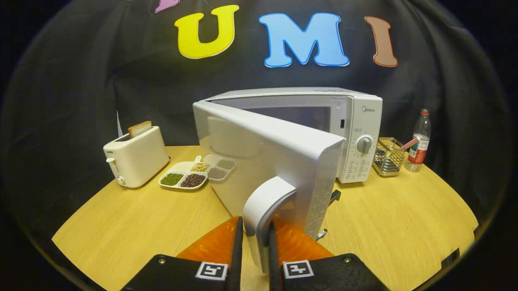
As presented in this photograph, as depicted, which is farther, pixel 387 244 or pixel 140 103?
pixel 140 103

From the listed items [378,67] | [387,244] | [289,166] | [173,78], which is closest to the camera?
[289,166]

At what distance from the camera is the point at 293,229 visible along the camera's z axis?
0.374ft

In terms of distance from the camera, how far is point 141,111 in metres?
0.750

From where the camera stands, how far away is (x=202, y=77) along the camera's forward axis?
687 millimetres

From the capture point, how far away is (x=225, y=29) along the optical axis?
0.586 m

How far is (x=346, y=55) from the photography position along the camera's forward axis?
1.853 ft

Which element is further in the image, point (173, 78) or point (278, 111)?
point (173, 78)

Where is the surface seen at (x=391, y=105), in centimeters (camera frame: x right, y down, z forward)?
(60.1, -20.9, 60.9)

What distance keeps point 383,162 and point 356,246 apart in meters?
0.304

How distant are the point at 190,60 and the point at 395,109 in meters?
0.970

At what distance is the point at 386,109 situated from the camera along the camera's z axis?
622 mm

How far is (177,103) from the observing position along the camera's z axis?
2.412 ft

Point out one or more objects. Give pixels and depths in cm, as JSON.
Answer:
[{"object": "white door", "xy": [277, 163], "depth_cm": 13.1}, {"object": "pale curved handle", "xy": [264, 211], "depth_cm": 11.3}]

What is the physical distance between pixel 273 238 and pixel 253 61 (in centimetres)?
71.7

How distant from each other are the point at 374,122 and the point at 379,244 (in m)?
0.283

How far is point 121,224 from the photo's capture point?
0.968 feet

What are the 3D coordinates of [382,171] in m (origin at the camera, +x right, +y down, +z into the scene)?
(0.355, 0.084, 0.409)
